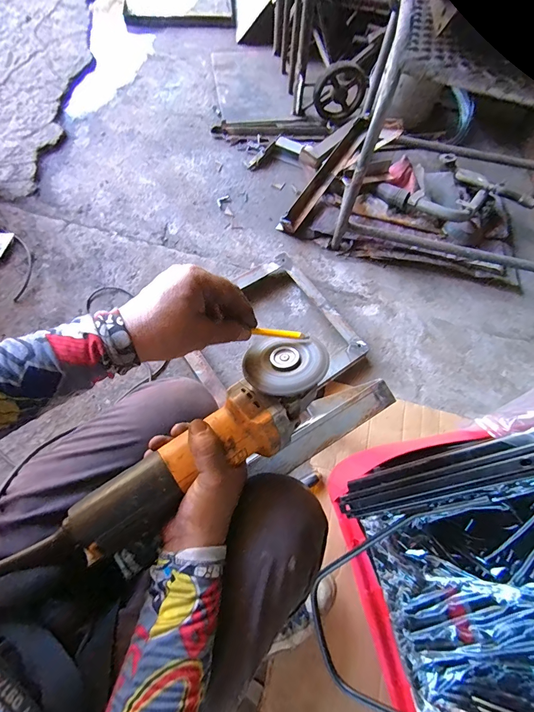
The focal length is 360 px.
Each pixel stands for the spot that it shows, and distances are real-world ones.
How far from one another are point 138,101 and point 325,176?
781mm

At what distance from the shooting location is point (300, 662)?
0.645 m

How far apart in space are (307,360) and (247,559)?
0.191 metres

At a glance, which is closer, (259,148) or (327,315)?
(327,315)

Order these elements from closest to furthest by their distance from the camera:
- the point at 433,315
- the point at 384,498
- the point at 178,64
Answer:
the point at 384,498, the point at 433,315, the point at 178,64

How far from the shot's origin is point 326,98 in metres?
1.300

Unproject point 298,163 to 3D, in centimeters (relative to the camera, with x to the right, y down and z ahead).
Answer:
(10.5, -65.3, 122.2)

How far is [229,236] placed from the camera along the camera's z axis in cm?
109.2

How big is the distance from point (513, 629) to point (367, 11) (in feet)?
6.319

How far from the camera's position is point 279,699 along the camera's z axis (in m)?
0.626

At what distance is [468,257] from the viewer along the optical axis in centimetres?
103.8

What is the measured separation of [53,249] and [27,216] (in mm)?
149

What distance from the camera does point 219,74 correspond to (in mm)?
1421

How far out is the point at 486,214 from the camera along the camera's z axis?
1.155 metres

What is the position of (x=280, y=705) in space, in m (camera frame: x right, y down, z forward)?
(0.023, 0.607, 0.625)

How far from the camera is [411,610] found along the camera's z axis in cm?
58.8

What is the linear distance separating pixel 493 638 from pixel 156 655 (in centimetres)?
50.9

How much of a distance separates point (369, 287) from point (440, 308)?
0.213 metres

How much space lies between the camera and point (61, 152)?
46.73 inches

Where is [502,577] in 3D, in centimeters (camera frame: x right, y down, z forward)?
(34.0, 31.9, 51.9)

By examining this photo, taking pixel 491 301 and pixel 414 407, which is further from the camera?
pixel 491 301

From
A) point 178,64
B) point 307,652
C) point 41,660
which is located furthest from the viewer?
point 178,64
